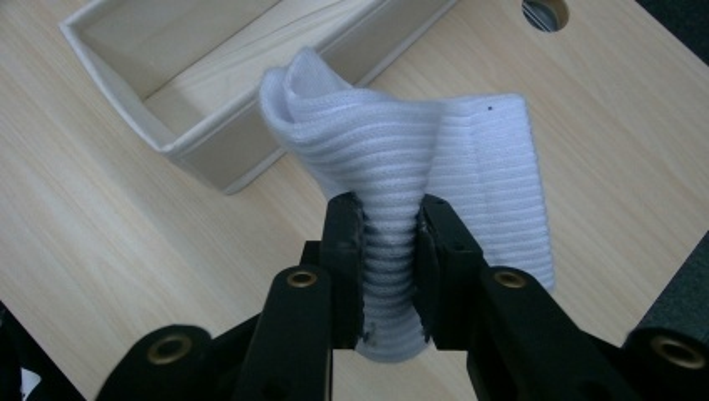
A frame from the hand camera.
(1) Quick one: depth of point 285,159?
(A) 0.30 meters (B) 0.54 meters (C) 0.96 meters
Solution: A
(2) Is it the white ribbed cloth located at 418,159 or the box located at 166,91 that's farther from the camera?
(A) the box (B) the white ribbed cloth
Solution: A
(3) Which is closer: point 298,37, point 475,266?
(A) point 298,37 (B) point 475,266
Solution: B
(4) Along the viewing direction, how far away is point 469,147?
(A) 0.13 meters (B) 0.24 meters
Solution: A
